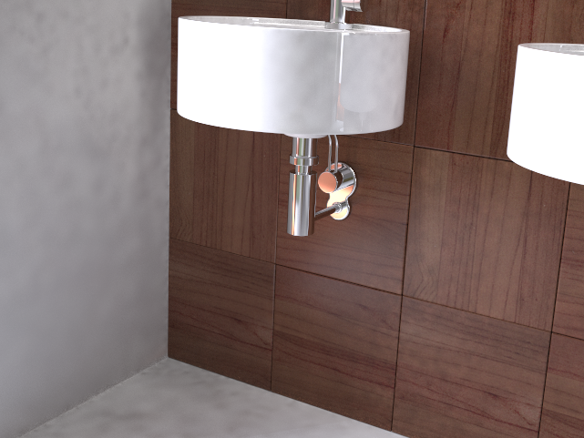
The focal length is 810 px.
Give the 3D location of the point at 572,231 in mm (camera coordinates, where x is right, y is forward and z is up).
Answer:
(519, 1464, -24)

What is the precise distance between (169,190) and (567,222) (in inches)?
37.5

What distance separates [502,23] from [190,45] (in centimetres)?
57

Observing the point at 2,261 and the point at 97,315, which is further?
the point at 97,315

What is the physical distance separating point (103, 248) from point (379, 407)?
700 mm

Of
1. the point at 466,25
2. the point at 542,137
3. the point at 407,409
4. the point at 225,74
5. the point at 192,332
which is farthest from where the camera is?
the point at 192,332

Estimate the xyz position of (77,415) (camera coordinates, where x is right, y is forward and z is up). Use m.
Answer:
(-0.46, 1.81, -0.42)

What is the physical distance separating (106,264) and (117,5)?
1.86 feet

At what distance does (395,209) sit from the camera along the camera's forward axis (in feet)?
5.41

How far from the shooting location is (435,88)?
1549 mm

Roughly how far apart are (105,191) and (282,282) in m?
0.44

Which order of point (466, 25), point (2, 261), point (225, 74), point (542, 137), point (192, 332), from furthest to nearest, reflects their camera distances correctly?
point (192, 332) → point (2, 261) → point (466, 25) → point (225, 74) → point (542, 137)

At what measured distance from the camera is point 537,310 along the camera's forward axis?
1534mm

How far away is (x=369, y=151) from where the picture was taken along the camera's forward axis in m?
1.65

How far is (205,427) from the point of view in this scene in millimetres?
1780

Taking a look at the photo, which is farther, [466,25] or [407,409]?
[407,409]

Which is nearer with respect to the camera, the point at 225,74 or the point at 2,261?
the point at 225,74

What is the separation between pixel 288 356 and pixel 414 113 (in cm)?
65

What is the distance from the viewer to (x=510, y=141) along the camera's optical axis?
1.18 meters

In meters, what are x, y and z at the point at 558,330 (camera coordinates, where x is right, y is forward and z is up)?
(0.51, 1.52, -0.21)

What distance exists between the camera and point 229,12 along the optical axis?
177cm

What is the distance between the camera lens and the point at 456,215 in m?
1.58

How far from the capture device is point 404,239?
1.65 m
